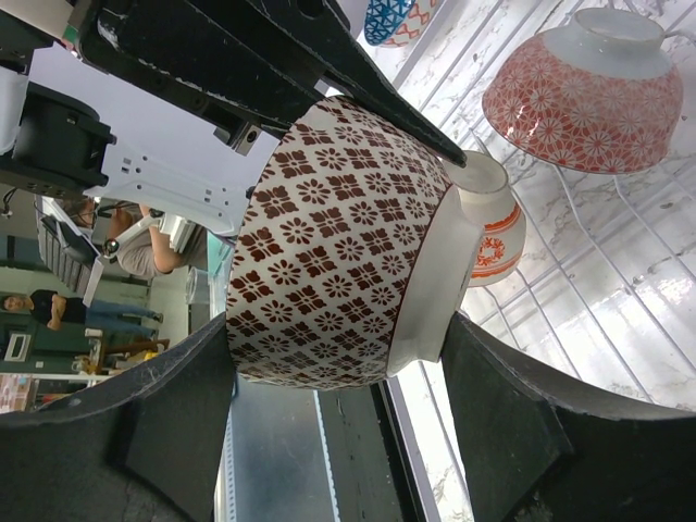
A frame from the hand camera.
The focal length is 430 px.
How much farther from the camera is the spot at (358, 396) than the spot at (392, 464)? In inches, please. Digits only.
2.7
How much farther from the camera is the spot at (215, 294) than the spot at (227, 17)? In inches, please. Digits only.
38.2
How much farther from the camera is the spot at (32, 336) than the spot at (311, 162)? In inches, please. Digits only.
173.3
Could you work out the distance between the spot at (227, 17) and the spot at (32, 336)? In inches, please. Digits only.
220.2
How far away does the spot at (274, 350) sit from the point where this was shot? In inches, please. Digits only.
4.9
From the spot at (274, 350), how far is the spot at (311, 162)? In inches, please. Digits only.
2.2
